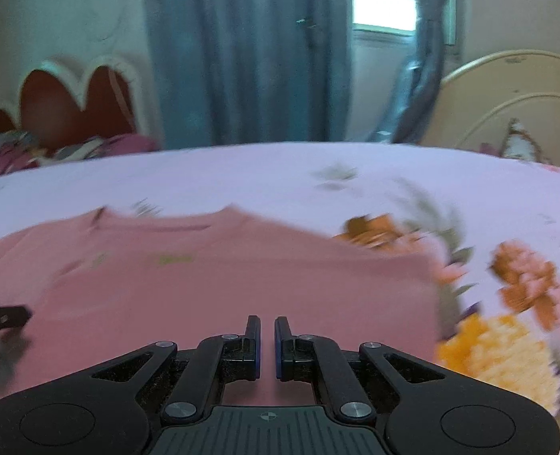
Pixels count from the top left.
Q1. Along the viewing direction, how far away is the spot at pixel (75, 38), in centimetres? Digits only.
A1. 105.9

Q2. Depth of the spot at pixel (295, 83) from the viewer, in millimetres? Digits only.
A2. 1088

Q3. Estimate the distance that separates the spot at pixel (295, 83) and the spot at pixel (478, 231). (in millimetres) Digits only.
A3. 1012

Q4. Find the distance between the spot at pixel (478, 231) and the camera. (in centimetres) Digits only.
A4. 26.8

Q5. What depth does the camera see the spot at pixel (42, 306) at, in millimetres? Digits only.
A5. 197

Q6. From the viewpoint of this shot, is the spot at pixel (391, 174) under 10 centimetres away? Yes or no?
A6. no

